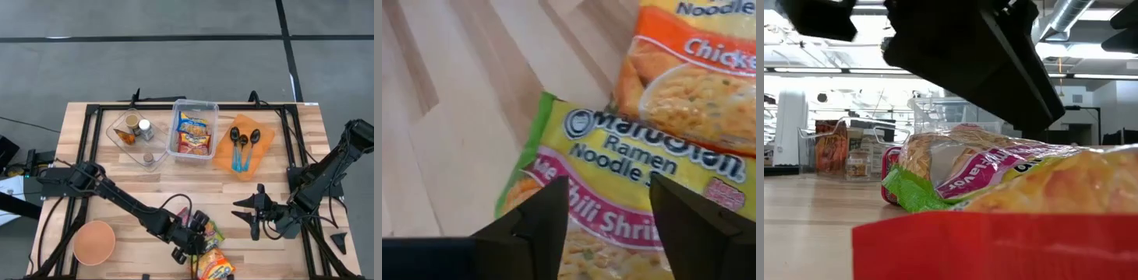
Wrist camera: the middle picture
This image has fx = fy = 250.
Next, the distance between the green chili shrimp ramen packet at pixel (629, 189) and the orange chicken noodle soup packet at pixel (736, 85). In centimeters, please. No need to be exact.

7 centimeters

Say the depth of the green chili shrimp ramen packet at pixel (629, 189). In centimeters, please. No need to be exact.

12 centimeters

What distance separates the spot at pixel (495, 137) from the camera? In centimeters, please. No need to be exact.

21 centimeters

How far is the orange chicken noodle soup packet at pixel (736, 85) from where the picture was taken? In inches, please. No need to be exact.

5 inches

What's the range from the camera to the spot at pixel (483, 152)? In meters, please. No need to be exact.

0.21 meters

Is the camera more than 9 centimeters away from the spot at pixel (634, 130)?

yes

